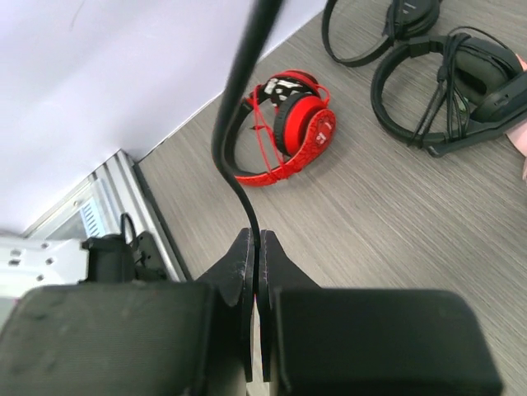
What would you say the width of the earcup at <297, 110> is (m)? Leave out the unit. 0.044
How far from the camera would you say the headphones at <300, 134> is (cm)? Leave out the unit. 42.0
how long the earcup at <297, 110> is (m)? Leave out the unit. 0.082
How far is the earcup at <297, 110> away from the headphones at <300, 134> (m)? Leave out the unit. 0.030
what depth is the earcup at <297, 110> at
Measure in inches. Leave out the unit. 16.4
